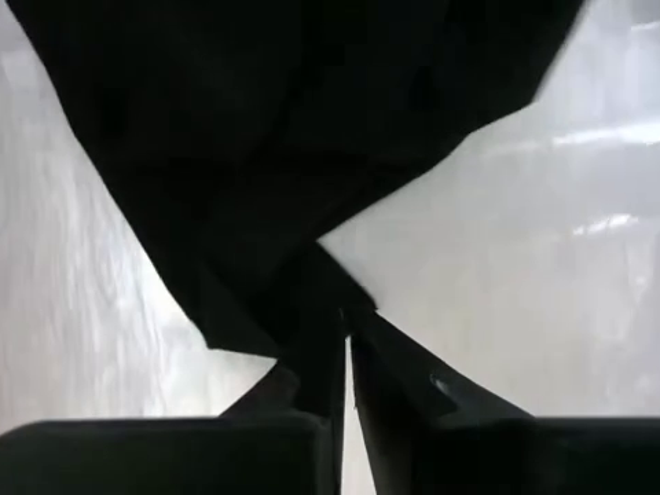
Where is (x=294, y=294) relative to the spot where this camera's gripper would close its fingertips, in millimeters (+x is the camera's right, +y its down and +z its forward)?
(-22, 5, 122)

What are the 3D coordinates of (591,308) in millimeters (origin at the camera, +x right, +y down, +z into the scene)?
(146, 34, 255)

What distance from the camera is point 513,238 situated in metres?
0.25

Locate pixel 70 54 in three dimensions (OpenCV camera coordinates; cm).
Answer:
(-13.2, -9.8, 21.8)

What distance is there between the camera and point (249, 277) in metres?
0.23

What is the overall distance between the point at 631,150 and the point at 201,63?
24.3cm

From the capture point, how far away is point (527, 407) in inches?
9.79

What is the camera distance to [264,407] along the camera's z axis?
0.06m

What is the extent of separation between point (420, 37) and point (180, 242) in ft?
0.55

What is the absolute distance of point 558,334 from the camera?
25.2 cm

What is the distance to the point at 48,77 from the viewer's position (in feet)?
0.71

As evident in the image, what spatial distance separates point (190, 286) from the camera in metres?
0.23

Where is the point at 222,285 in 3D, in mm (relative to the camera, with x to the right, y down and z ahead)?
(-56, 20, 227)

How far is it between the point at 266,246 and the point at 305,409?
0.17 m

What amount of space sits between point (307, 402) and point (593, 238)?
0.811 feet

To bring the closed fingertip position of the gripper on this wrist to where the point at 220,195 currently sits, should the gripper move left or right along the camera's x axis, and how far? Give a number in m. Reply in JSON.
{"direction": "left", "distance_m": 0.061}

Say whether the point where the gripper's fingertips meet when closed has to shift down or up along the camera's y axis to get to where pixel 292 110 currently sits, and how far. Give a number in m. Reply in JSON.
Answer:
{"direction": "up", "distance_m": 0.092}

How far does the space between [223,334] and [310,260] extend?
2.32 inches

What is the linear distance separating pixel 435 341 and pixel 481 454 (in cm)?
20.7

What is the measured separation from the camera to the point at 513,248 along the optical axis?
250 millimetres

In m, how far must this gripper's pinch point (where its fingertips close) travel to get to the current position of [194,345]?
0.14

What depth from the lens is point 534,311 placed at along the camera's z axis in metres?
0.25
